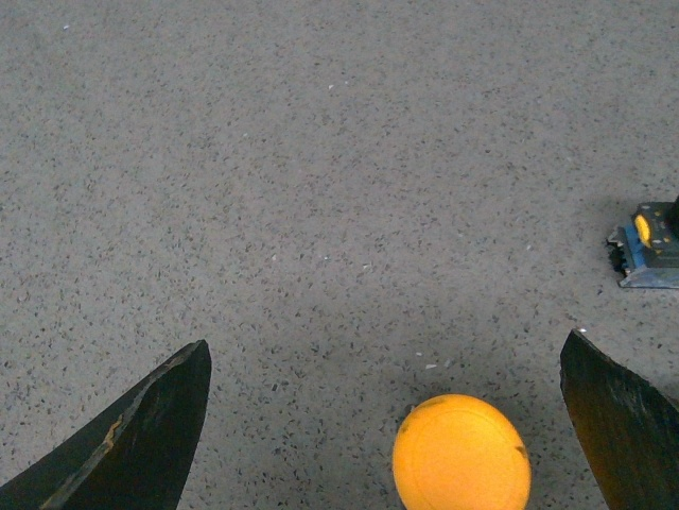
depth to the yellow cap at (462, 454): 12cm
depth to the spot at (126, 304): 22cm
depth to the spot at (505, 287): 22cm
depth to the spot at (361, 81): 30cm
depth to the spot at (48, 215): 26cm
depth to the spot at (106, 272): 23cm
